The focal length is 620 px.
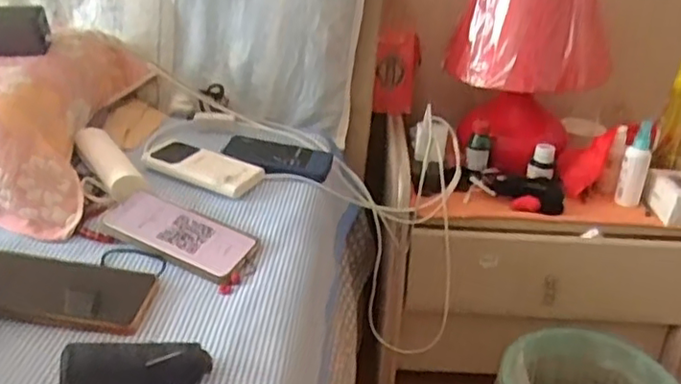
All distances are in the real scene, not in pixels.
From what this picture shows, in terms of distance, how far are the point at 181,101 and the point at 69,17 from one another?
0.22m

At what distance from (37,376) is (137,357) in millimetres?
117

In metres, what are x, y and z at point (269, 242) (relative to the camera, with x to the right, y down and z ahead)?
(-0.078, 0.055, 0.683)

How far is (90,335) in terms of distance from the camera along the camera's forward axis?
0.55 metres

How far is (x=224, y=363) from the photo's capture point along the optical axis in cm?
52.0

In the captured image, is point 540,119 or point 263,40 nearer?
point 263,40

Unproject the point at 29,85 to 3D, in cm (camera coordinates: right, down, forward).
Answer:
(-36.7, -12.5, 73.4)

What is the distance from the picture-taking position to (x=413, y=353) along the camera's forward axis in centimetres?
102.6

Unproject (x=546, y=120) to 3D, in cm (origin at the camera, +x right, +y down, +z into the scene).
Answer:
(36.3, -12.6, 110.0)

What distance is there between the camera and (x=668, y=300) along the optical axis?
0.97m

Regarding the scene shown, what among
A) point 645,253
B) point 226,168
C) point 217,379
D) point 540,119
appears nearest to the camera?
point 217,379

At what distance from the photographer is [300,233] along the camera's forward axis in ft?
2.41

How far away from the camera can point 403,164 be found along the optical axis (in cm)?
102.0

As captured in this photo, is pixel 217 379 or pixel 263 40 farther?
pixel 263 40

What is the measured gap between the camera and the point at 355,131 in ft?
3.48

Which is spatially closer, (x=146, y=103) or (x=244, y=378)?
(x=244, y=378)

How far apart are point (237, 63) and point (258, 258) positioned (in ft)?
1.38

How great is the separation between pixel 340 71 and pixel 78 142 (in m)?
0.41

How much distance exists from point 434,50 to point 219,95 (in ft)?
2.12

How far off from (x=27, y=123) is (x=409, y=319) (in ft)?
2.04

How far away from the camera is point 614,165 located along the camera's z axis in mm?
1025

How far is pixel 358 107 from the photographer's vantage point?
1.12 meters

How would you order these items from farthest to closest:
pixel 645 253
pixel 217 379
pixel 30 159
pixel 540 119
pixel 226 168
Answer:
pixel 540 119 > pixel 645 253 > pixel 226 168 > pixel 30 159 > pixel 217 379
